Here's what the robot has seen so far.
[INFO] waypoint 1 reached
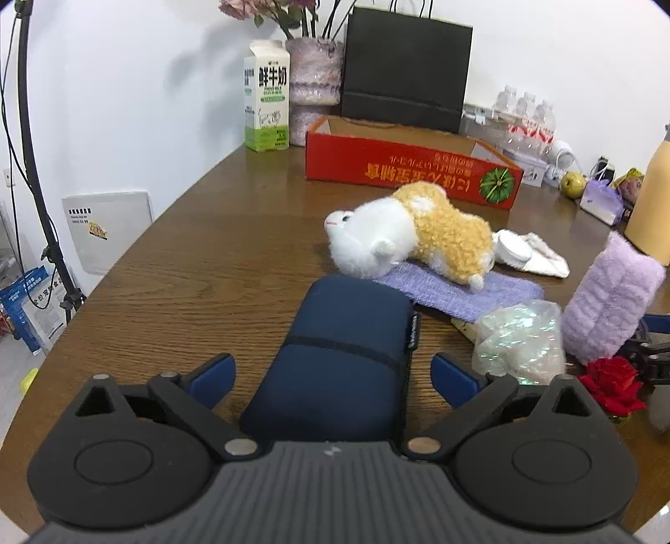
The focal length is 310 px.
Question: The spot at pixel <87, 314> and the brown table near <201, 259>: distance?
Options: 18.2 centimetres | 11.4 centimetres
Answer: 11.4 centimetres

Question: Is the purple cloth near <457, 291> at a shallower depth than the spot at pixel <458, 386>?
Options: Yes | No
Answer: No

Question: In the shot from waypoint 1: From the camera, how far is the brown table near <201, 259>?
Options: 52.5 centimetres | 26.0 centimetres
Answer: 26.0 centimetres

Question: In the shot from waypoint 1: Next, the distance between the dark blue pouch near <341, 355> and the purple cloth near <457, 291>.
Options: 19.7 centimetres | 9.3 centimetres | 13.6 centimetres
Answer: 13.6 centimetres

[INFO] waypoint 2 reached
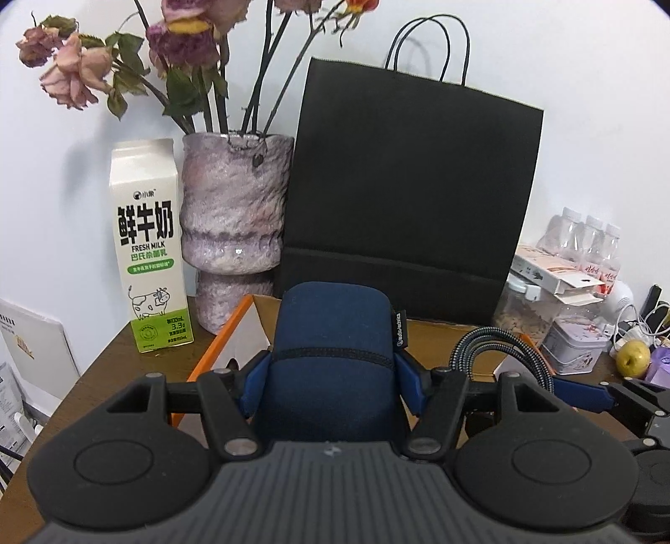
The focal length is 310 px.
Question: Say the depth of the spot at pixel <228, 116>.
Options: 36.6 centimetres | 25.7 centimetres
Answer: 36.6 centimetres

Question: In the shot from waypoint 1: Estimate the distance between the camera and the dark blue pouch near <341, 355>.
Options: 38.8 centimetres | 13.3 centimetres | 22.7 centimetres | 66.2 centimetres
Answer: 13.3 centimetres

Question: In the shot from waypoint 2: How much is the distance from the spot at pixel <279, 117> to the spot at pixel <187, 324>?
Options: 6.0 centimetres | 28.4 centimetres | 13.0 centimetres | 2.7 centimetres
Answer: 28.4 centimetres

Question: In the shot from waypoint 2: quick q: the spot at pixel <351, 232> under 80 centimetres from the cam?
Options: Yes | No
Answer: Yes

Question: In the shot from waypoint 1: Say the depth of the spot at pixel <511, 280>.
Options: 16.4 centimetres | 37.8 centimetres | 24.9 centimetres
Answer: 24.9 centimetres

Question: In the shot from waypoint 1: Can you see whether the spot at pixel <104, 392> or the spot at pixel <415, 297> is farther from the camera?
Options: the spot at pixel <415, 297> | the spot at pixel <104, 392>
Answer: the spot at pixel <415, 297>

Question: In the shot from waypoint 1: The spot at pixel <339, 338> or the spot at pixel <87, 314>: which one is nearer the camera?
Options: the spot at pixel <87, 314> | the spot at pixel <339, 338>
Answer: the spot at pixel <339, 338>

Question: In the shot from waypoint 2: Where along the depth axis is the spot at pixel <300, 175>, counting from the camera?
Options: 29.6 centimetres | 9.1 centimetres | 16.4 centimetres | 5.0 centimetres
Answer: 29.6 centimetres

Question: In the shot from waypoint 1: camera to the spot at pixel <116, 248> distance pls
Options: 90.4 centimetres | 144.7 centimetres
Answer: 90.4 centimetres

